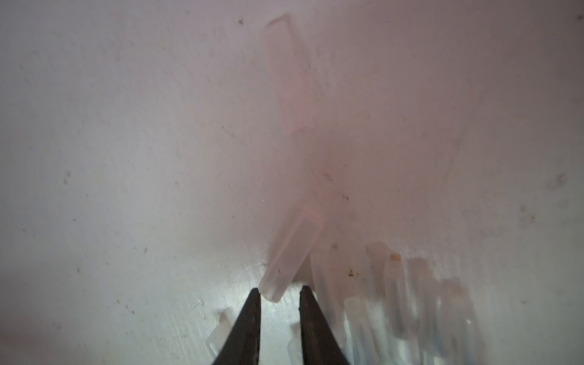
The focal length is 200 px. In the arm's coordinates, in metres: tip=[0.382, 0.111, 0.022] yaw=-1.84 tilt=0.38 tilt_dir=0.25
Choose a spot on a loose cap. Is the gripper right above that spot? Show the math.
Loose cap: pixel (288, 252)
Going straight down, the gripper lands at: (287, 282)
Gap right in the image ≈ 0.001 m
Gap up in the image ≈ 0.016 m
Image right, in the arm's axes = (cos(yaw), sin(yaw)) = (cos(-1.84), sin(-1.84)) = (-0.266, -0.964)
Image up, in the arm's axes = (-sin(yaw), cos(yaw)) = (0.964, -0.266)
Move = gap right × image right + gap up × image up = 0.001 × (-0.266, -0.964) + 0.016 × (0.964, -0.266) = (0.015, -0.005) m
Target = tip + move = (0.382, 0.111) + (0.015, -0.005) = (0.397, 0.106) m
Length of the move = √(0.015² + (-0.005)²) = 0.016 m
Lined up (within 0.02 m)? 0.016 < 0.02, so yes
